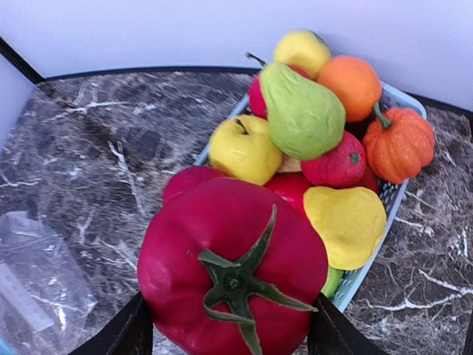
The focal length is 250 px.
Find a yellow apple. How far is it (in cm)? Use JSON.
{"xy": [244, 153], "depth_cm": 22.9}
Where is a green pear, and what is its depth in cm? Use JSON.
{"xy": [306, 114], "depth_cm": 18.7}
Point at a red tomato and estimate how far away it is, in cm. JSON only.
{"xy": [220, 217], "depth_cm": 8.4}
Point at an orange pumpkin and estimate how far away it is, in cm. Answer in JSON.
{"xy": [400, 140], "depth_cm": 19.4}
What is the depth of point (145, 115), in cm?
43.2
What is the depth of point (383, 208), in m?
0.184
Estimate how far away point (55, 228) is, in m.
0.390
